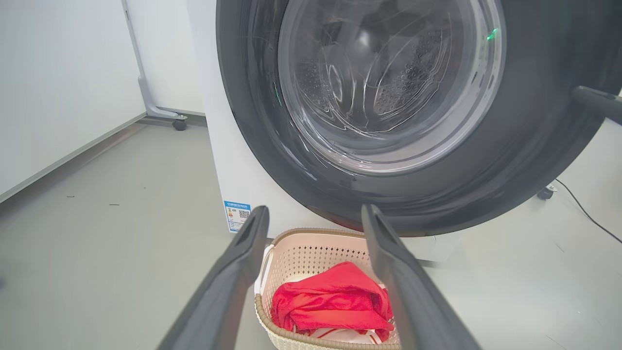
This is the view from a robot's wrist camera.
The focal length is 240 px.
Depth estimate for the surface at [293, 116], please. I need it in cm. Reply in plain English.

The estimated depth of the surface at [293, 116] from the camera is 44 cm.

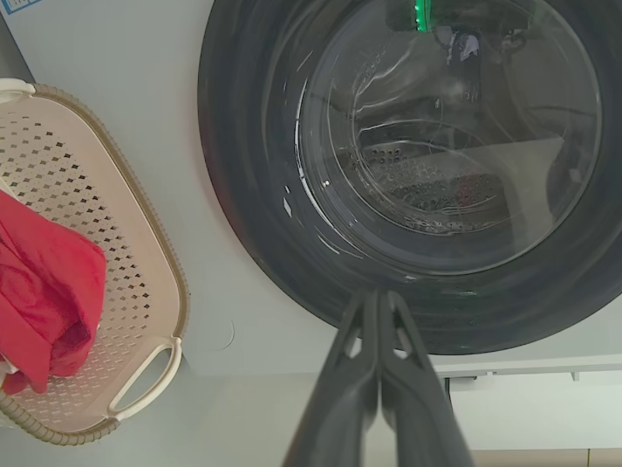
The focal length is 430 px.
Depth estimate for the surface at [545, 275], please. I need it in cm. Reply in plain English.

The estimated depth of the surface at [545, 275] from the camera is 42 cm.

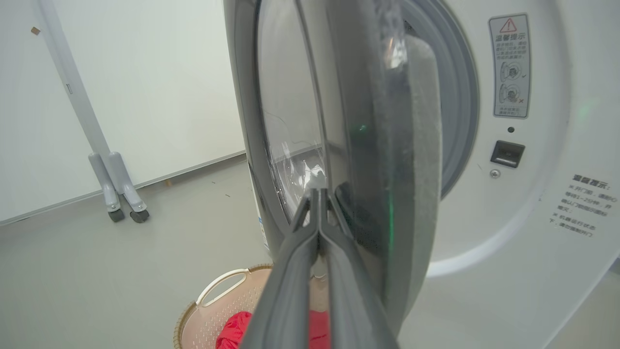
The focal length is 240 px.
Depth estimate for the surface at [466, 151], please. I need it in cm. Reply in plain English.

The estimated depth of the surface at [466, 151] from the camera is 24 cm.

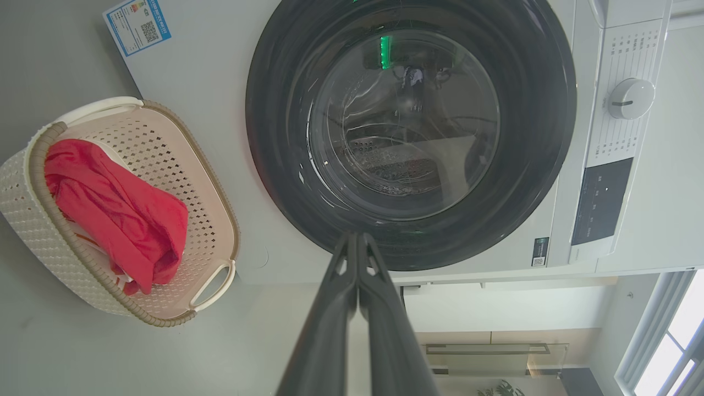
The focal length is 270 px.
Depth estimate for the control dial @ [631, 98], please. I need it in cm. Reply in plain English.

The estimated depth of the control dial @ [631, 98] from the camera is 36 cm.

